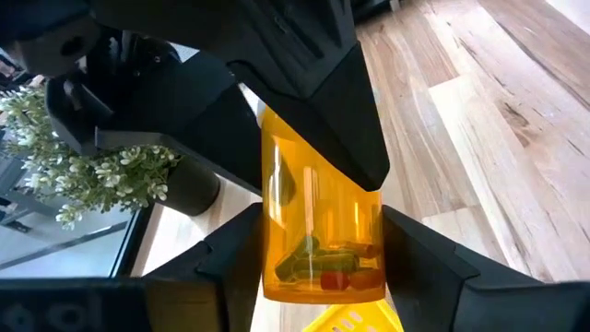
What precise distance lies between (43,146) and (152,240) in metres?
0.193

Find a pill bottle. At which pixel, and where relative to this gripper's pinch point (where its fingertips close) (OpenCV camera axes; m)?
[317, 230], offset (-0.004, -0.001, -0.024)

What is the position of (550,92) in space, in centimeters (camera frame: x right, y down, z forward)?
(20.7, -6.2, 24.0)

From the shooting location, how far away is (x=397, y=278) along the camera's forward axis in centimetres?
8.6

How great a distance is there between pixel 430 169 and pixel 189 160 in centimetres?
24.9

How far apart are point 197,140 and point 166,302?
7.9 centimetres

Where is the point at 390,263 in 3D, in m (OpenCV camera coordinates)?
(0.028, 0.029, 0.090)

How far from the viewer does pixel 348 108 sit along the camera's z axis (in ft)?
0.242

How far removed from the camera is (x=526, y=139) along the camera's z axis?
0.752ft

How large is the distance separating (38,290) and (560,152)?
0.929 ft

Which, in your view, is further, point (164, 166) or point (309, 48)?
point (164, 166)

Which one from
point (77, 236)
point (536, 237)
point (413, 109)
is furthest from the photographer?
point (77, 236)

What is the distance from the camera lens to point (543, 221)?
0.194 m

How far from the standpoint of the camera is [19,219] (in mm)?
2599

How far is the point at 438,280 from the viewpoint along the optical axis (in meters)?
0.066

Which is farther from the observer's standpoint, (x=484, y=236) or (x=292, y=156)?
(x=484, y=236)

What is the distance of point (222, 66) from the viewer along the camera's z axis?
123mm

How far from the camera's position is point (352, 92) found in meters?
0.075
